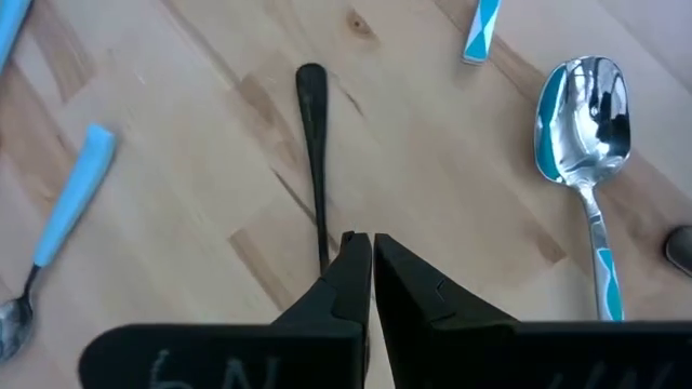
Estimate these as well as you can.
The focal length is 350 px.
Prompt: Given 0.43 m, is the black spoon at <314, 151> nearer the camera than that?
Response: yes

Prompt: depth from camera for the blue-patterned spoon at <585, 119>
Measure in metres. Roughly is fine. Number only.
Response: 0.15

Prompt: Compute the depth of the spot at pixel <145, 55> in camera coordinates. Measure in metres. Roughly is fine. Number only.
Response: 0.20

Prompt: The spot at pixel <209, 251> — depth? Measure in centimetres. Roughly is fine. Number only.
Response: 19

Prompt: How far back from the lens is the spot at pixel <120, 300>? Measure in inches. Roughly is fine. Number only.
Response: 8

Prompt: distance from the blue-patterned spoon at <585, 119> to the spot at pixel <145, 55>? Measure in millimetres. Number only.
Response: 230

